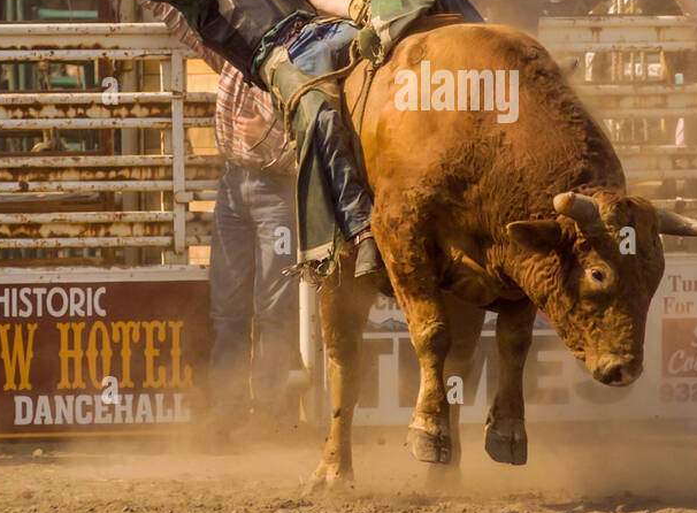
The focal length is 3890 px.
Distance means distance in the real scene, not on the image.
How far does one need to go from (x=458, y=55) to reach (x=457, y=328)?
5.39 feet

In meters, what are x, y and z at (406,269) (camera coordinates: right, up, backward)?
(0.23, -0.05, -15.55)

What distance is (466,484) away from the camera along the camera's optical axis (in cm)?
1675

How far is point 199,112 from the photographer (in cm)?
1887

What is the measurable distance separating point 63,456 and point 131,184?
4.41 ft

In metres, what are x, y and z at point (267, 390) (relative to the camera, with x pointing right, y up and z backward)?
(-0.39, -0.64, -18.61)

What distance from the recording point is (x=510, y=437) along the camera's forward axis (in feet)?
50.0

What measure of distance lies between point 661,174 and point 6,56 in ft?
10.9

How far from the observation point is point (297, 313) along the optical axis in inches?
738

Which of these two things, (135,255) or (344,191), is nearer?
(344,191)

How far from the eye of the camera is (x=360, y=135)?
16.0 metres

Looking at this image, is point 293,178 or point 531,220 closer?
point 531,220

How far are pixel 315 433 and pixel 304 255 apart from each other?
3041 mm

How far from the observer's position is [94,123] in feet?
61.1

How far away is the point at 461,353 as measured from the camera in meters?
16.8

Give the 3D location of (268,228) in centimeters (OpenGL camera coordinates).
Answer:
(-37, 13, -1816)

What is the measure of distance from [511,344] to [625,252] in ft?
4.42

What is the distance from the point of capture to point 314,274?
16191 mm

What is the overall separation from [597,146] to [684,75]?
17.7ft

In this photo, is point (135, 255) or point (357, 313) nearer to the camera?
point (357, 313)

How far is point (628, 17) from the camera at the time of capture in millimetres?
19084
